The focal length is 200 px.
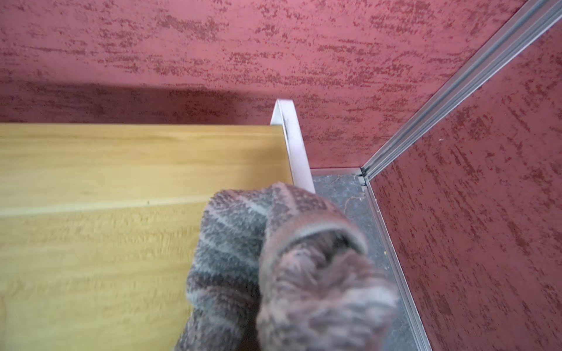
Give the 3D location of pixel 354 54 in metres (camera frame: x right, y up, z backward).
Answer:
(0.118, 0.168, -0.301)

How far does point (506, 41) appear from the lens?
0.968 feet

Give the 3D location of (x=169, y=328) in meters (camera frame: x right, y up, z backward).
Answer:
(-0.052, -0.071, -0.095)

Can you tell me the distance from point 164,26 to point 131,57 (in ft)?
0.22

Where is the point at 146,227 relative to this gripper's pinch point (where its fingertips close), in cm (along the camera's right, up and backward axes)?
(-7.6, 2.1, -1.8)

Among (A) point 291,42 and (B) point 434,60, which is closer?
(A) point 291,42

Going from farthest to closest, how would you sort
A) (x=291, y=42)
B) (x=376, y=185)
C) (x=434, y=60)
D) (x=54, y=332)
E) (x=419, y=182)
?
(x=376, y=185) > (x=419, y=182) > (x=434, y=60) > (x=291, y=42) > (x=54, y=332)

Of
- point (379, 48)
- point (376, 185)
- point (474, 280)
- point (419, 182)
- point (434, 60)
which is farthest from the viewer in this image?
point (376, 185)

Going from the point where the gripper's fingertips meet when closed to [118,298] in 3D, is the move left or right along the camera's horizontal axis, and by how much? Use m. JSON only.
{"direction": "left", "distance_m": 0.079}

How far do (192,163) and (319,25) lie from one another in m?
0.24

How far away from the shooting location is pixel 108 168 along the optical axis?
125mm

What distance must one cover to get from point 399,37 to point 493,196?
298 mm

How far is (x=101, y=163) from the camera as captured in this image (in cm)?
12.5

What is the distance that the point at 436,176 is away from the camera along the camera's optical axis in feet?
1.41

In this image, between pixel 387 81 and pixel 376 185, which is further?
pixel 376 185

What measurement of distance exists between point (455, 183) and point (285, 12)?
0.43m

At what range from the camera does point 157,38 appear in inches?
9.62

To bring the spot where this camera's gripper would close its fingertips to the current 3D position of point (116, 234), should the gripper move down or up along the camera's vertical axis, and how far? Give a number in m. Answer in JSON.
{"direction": "up", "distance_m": 0.018}

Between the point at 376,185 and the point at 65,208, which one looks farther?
the point at 376,185

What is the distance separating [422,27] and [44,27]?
0.47m

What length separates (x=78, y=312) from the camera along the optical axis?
0.301 feet

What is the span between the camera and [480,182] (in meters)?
0.35

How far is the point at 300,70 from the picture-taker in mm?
311

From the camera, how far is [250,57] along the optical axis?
0.922 ft

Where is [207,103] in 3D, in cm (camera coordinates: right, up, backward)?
(-12.0, 11.0, -33.8)

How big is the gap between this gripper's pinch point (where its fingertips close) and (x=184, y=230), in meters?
0.06

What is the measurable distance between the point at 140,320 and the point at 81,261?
0.139 ft
